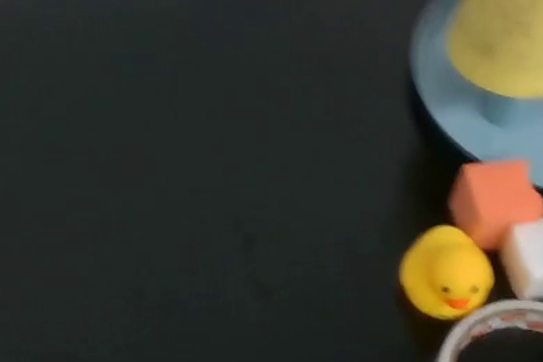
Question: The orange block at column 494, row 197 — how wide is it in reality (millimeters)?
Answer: ~46 mm

